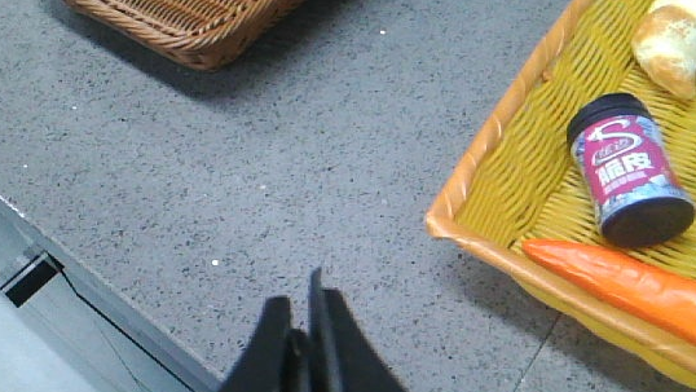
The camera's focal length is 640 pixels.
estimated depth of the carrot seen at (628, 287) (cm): 31.8
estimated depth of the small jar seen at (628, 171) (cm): 34.3
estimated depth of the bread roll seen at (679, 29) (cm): 41.4
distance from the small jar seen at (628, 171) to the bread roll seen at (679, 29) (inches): 5.3
